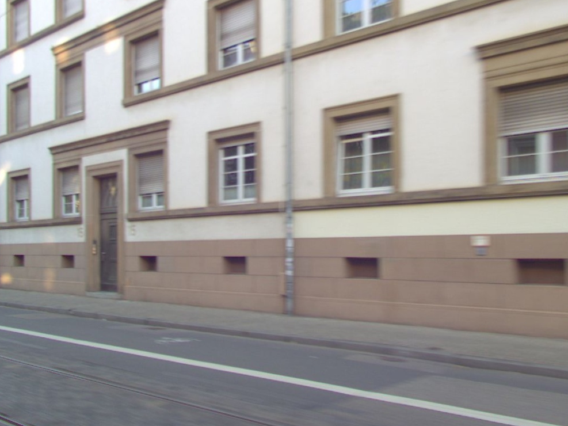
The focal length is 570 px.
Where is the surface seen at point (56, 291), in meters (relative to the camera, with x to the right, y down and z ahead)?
(-7.51, 2.50, 18.53)

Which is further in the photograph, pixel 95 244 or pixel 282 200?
pixel 95 244

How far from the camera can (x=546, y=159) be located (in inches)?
376

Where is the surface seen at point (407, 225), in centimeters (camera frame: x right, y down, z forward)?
(228, 24, 1078)

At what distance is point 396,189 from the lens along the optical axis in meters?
11.0

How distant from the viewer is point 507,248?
962 cm

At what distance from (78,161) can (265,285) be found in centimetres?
851

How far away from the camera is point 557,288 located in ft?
29.9

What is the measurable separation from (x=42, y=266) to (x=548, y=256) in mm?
15888

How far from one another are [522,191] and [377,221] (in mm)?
2709

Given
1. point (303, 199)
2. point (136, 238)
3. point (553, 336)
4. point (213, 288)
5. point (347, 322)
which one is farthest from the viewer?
point (136, 238)

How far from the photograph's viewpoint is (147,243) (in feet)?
51.3

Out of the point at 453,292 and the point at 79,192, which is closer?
the point at 453,292

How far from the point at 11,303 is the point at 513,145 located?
14.3 m

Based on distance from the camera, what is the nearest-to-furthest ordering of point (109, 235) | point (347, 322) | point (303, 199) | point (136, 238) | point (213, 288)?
point (347, 322), point (303, 199), point (213, 288), point (136, 238), point (109, 235)

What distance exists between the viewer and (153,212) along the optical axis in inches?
608

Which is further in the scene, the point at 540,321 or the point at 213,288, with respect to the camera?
the point at 213,288

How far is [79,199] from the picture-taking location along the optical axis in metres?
17.8

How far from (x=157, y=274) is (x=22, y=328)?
4346 mm

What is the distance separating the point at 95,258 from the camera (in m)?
17.4

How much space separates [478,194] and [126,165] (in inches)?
401

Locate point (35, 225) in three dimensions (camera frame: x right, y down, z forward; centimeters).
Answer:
(-855, 44, 1942)

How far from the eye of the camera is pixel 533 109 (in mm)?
9640
